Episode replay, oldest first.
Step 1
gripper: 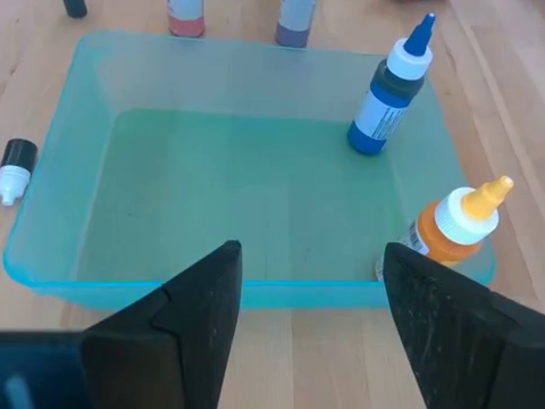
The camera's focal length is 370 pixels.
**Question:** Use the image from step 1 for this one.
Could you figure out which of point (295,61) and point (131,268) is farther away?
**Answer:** point (295,61)

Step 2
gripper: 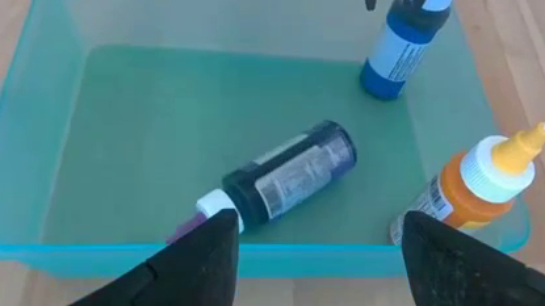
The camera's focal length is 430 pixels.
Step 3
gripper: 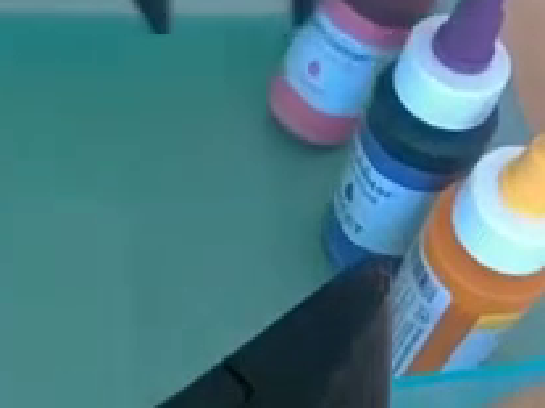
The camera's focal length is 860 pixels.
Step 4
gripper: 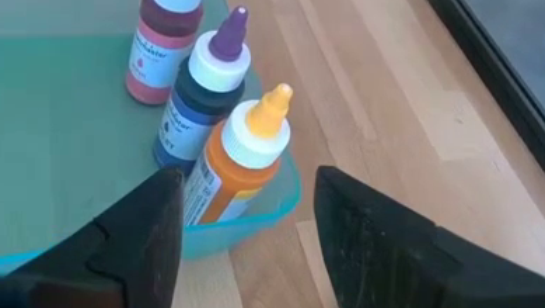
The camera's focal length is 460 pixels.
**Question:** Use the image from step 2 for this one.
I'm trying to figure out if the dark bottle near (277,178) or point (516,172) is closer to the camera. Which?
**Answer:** point (516,172)

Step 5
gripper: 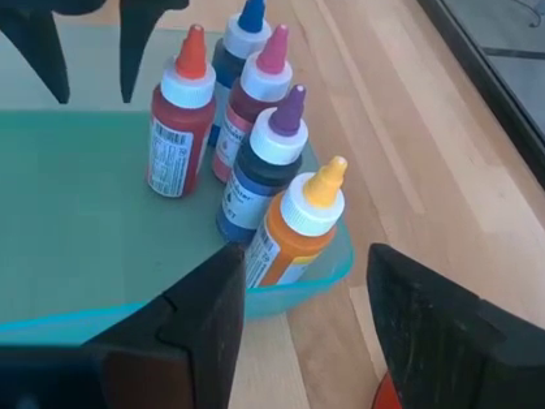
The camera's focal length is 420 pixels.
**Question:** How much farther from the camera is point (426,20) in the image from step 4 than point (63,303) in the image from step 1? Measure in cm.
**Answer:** 24.6 cm

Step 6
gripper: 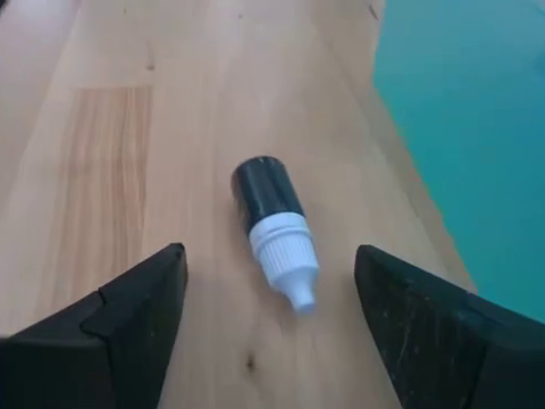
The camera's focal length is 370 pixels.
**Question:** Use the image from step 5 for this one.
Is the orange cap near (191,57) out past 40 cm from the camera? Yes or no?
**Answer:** no

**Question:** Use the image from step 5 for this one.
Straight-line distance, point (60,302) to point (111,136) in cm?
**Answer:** approximately 12.3 cm

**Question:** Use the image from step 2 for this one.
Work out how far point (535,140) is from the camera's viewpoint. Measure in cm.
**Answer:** approximately 16.9 cm

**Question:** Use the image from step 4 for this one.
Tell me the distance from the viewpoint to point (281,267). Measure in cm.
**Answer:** approximately 27.5 cm

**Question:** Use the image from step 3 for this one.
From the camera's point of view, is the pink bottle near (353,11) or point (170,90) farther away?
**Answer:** point (170,90)

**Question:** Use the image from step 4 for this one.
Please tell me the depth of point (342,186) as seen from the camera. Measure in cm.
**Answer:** approximately 9.7 cm

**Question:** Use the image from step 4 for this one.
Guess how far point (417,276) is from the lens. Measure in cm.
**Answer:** approximately 7.0 cm

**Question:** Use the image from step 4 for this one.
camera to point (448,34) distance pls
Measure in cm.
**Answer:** approximately 47.5 cm

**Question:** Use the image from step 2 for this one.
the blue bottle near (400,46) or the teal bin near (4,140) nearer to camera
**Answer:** the teal bin

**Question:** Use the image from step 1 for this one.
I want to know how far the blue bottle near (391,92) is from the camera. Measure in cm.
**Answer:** approximately 26.4 cm

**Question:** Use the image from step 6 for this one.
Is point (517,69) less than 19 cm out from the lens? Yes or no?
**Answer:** yes

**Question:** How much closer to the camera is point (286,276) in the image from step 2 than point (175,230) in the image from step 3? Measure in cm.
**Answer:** 4.2 cm

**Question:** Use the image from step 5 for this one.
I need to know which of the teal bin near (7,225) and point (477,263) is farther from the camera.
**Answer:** point (477,263)

